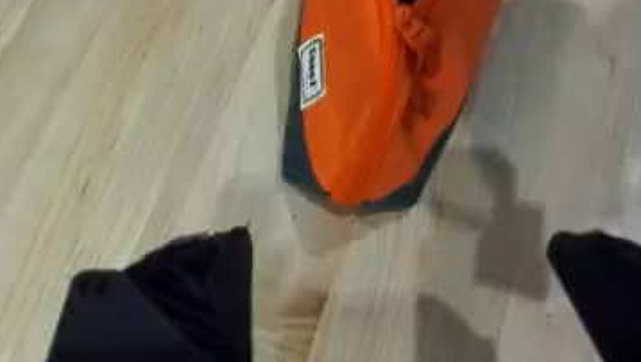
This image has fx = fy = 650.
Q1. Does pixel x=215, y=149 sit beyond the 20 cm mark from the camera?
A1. Yes.

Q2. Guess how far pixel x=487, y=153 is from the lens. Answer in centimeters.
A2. The camera is 39 cm from pixel x=487, y=153.

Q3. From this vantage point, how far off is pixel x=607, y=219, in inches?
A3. It's roughly 15 in from the lens.

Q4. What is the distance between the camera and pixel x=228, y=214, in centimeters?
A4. The camera is 36 cm from pixel x=228, y=214.

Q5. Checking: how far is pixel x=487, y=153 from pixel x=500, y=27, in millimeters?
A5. About 87 mm.

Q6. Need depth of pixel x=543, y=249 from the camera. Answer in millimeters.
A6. About 371 mm.

